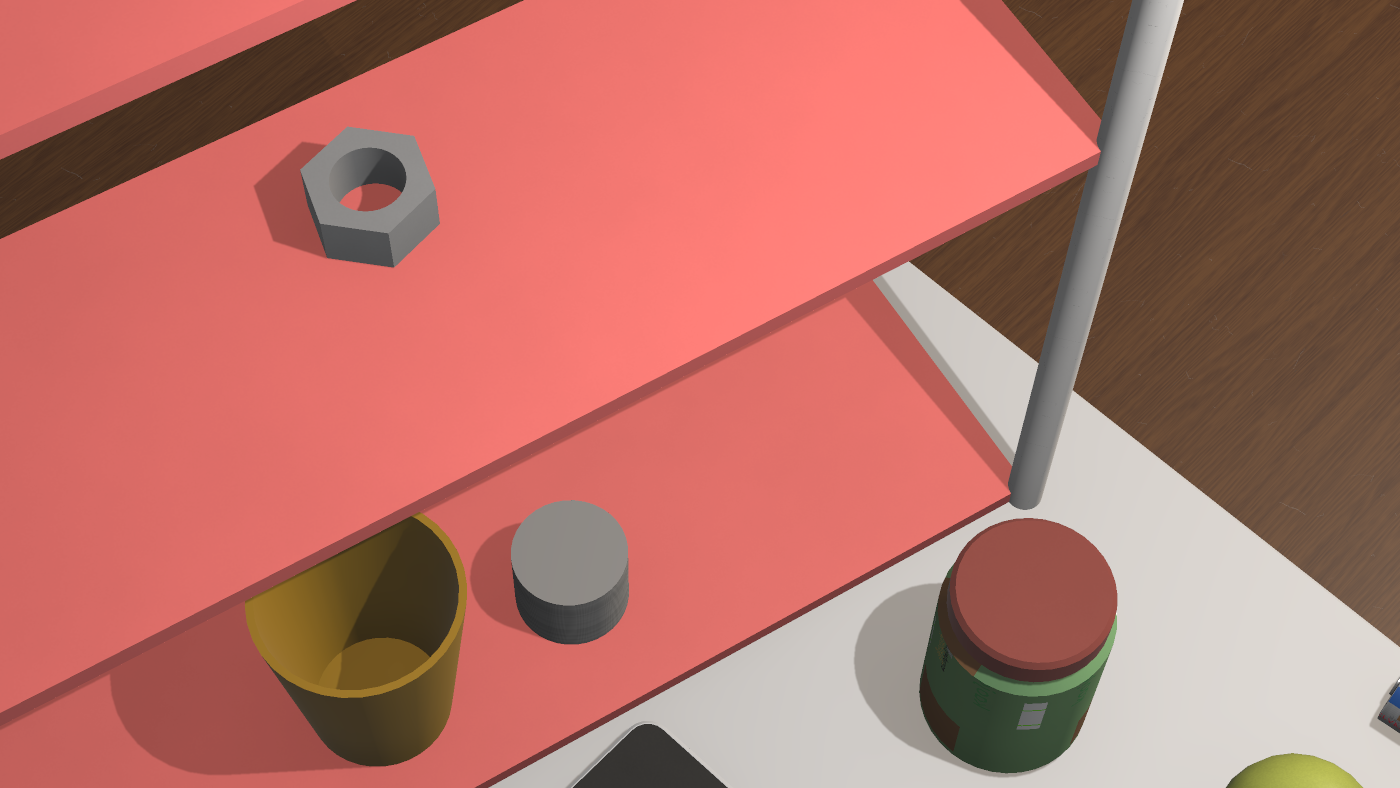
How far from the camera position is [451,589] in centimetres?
95.1

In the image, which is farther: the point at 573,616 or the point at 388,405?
the point at 573,616

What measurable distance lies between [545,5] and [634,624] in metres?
0.276

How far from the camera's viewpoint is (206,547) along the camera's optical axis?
0.771 metres

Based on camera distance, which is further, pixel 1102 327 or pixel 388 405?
pixel 1102 327

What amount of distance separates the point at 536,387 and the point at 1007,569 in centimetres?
22.6

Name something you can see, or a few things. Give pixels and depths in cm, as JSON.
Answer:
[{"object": "cup", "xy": [370, 641], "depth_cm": 102.1}, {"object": "jar", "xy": [1018, 645], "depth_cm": 92.4}]

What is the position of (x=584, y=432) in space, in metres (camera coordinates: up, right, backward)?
(-0.016, -0.049, -1.075)

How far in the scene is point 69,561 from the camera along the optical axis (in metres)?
0.768

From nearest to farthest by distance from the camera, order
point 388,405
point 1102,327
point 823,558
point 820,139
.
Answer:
point 388,405
point 820,139
point 823,558
point 1102,327

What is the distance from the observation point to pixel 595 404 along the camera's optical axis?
2.617 ft

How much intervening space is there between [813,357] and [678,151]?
263mm

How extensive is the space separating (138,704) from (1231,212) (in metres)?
1.095

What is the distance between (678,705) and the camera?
102.2 cm

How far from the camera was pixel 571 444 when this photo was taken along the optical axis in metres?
1.072

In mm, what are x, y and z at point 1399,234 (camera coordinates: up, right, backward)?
(118, 516, -1870)

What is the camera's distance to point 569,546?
3.301 feet

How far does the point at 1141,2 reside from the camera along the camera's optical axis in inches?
30.71
